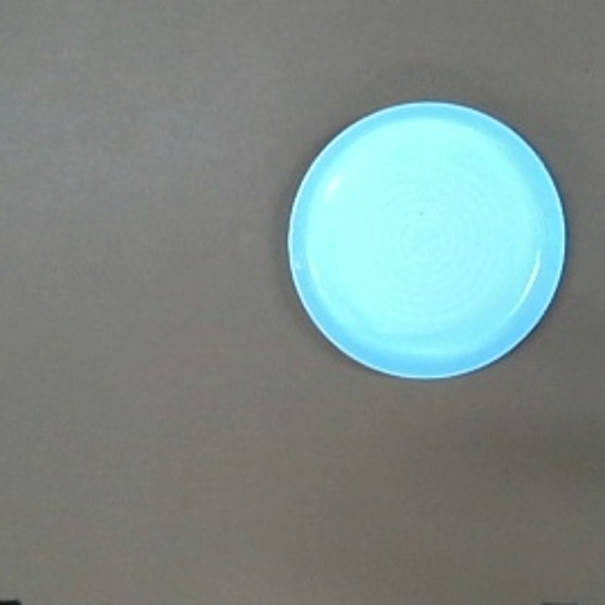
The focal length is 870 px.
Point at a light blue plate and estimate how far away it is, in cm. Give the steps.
Location: (426, 226)
Edge pixels: (289, 240), (565, 240)
Size in pixels = 565 − 289 = 276 px
Real size ≈ 18.6 cm
Distance = focal length × real size ÷ size in pixels = 870 × 18.6 ÷ 276 = 58.6 cm
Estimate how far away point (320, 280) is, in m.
0.605
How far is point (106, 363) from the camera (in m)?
0.629
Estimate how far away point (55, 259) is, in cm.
62.2
